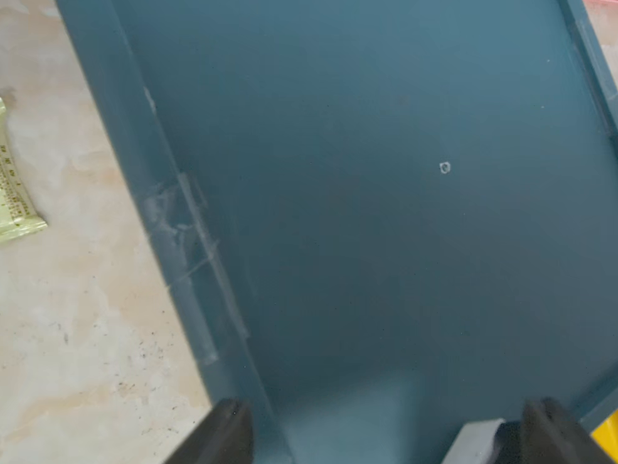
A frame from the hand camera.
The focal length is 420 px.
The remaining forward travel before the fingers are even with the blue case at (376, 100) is 7.4 centimetres.
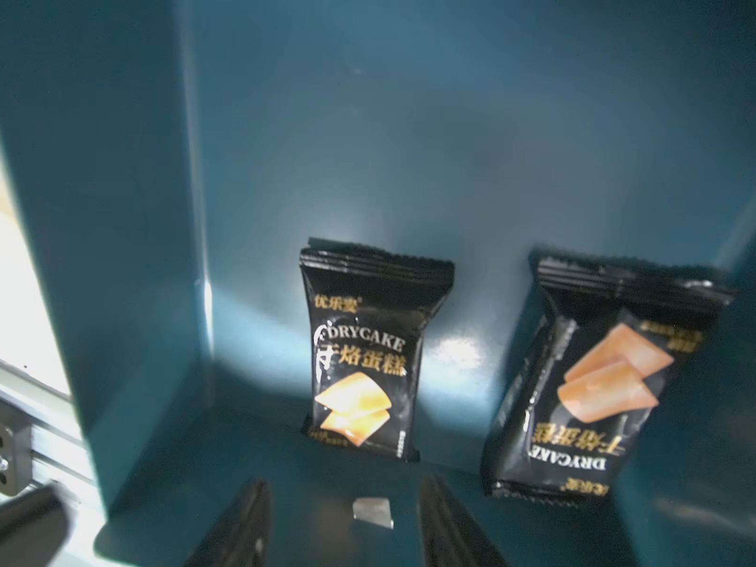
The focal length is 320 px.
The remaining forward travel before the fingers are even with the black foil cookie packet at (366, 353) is 3.6 centimetres.
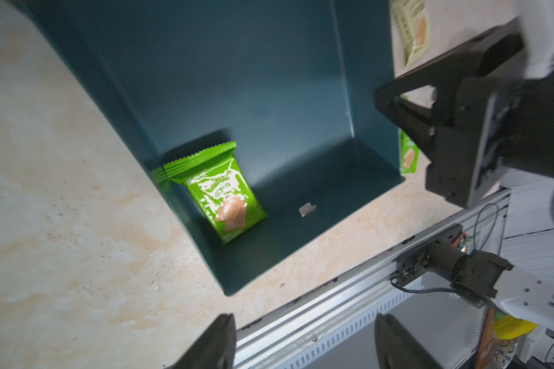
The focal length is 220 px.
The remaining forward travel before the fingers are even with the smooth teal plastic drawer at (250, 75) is 15.9 centimetres.
